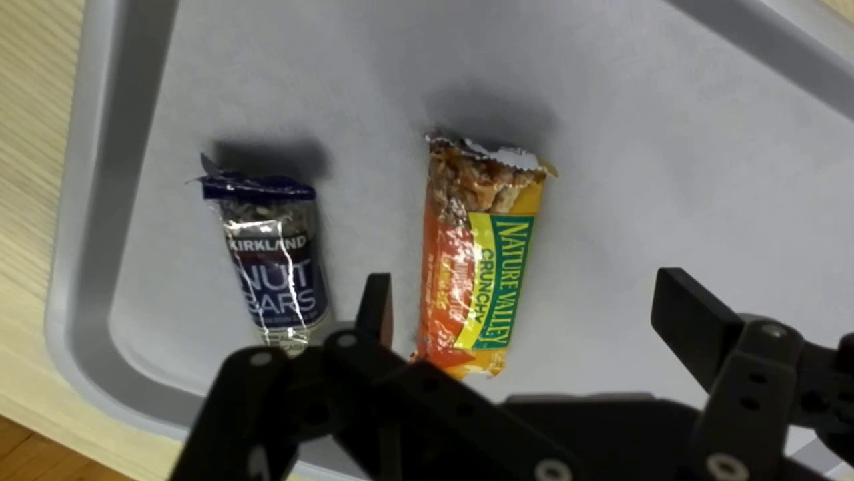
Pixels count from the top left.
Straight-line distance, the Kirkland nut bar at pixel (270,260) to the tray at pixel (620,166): 145 mm.
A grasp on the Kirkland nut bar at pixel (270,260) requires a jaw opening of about 35 mm.
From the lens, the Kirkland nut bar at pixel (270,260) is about 195 mm away.
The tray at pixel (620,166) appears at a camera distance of 194 mm.
